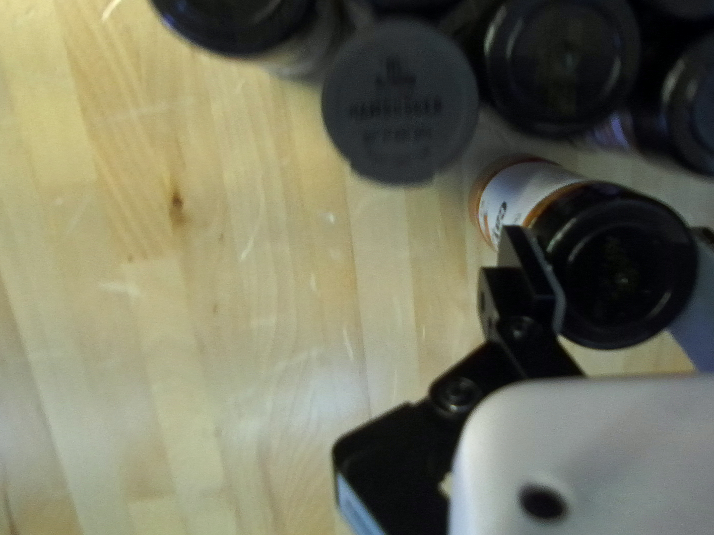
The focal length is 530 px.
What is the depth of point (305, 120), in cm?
24.6
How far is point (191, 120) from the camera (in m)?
0.243
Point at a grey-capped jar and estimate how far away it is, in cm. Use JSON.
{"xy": [399, 100], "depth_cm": 13.5}
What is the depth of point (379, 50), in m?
0.131
